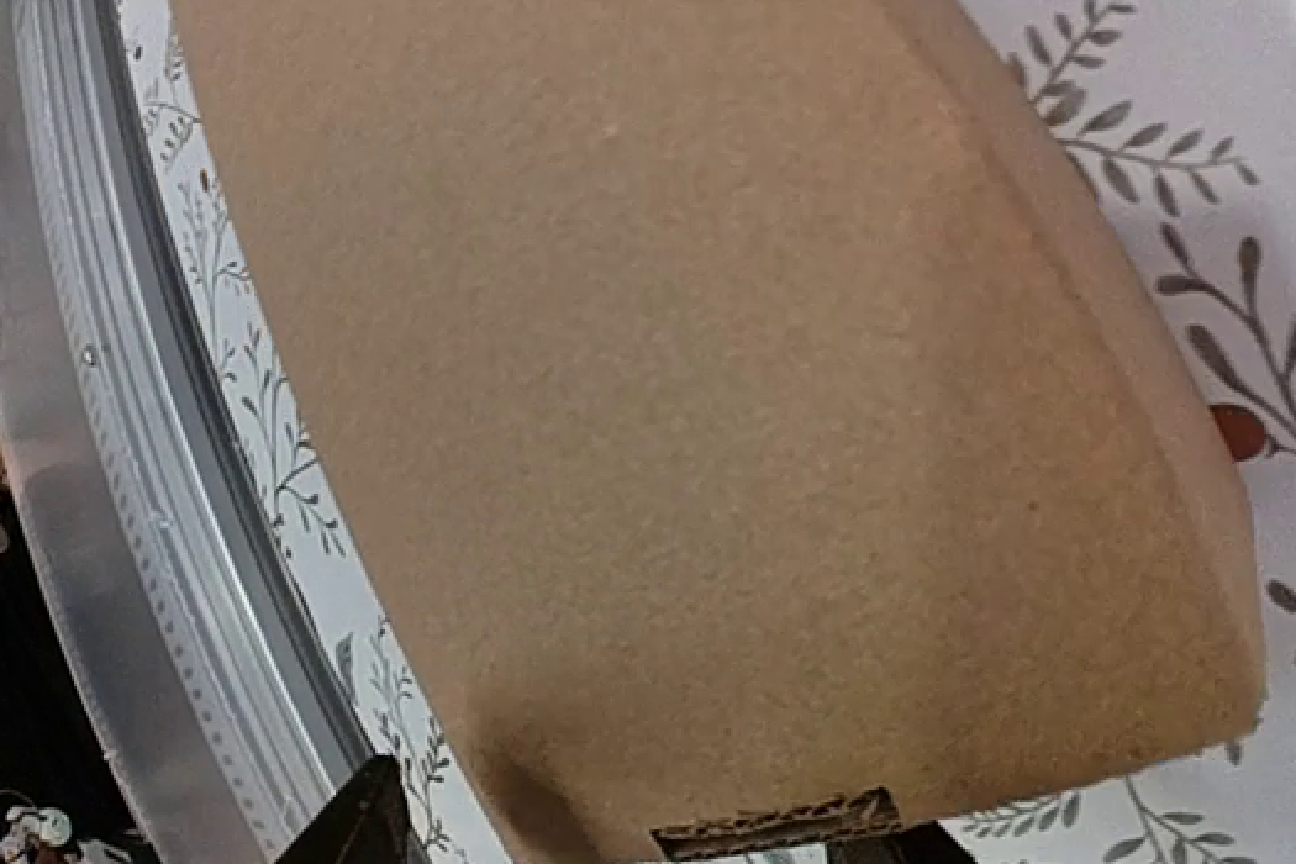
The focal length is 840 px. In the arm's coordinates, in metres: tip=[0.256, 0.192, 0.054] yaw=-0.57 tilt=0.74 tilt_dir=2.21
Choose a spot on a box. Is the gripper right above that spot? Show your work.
Box: pixel (781, 470)
Spot straight below the gripper: (618, 792)
Gap right in the image: about 0.020 m
Gap up in the image: about 0.047 m
Image right, in the arm's axes = (cos(yaw), sin(yaw)) = (cos(-0.57), sin(-0.57)) = (0.842, -0.540)
Image up, in the arm's axes = (-sin(yaw), cos(yaw)) = (0.540, 0.842)
Move = gap right * image right + gap up * image up = 0.020 * (0.842, -0.540) + 0.047 * (0.540, 0.842) = (0.042, 0.029) m
Target = tip + move = (0.256, 0.192) + (0.042, 0.029) = (0.298, 0.221) m
Length of the move = sqrt(0.042^2 + 0.029^2) = 0.051 m
Lined up (within 0.02 m)? 0.051 >= 0.02, so no
